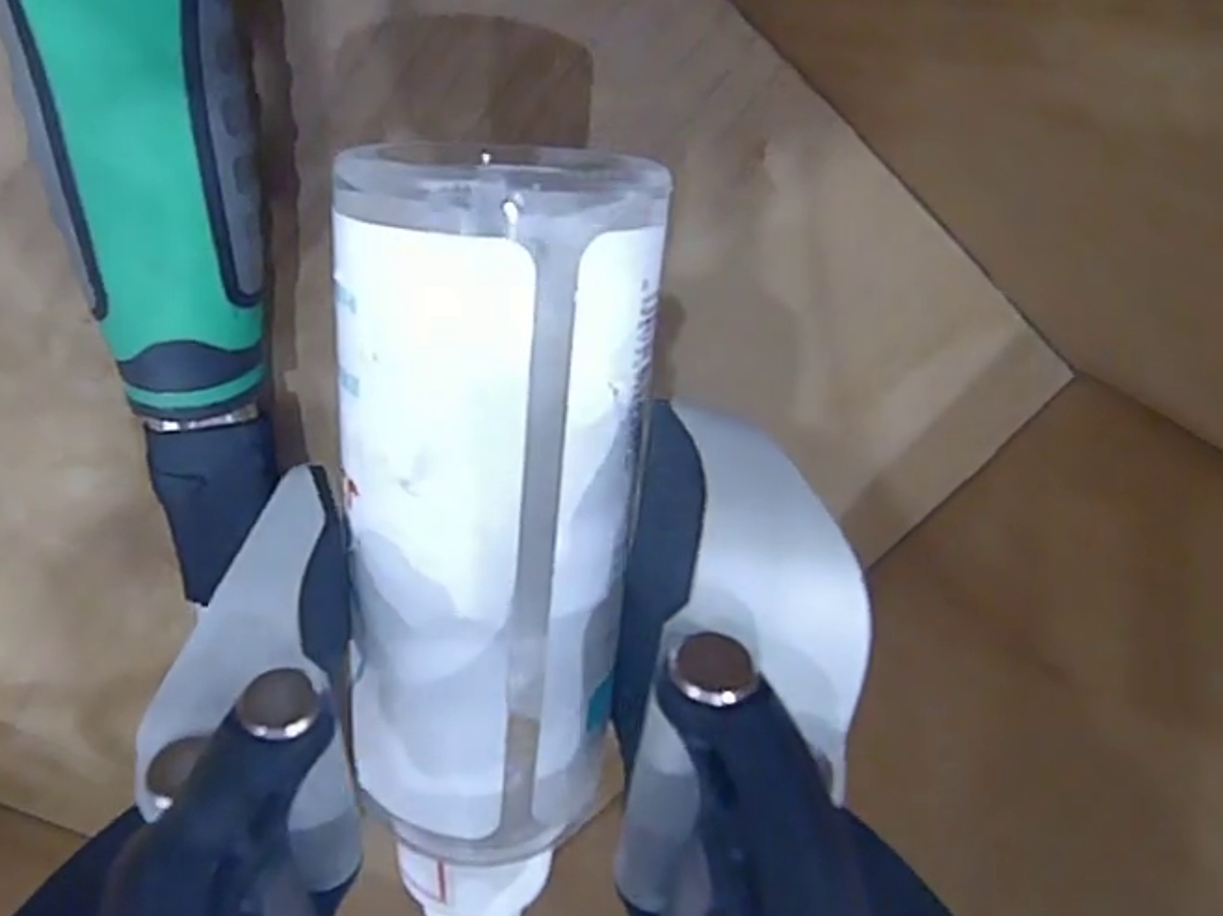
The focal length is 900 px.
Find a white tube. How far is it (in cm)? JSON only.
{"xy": [497, 281], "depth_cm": 9.1}
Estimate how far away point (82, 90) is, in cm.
10.7
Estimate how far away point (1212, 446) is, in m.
0.15
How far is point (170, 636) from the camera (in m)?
0.18
